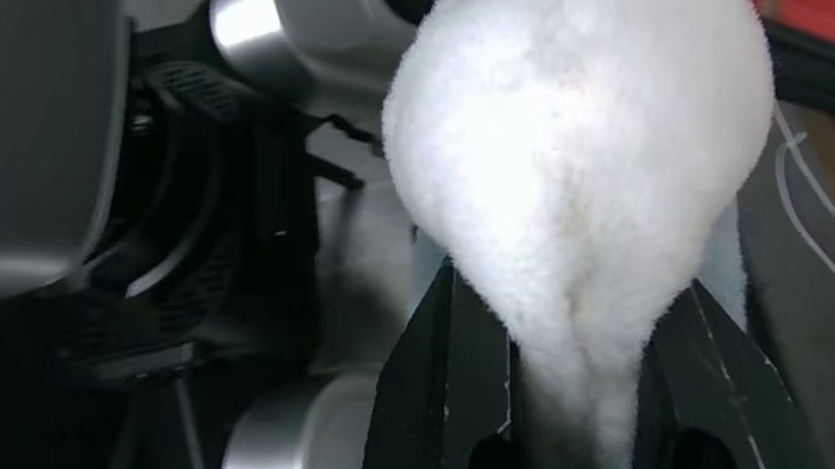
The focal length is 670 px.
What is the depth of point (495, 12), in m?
0.068
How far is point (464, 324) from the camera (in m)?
0.069
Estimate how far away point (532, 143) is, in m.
0.064
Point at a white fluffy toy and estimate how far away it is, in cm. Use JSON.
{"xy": [585, 137], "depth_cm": 6.3}
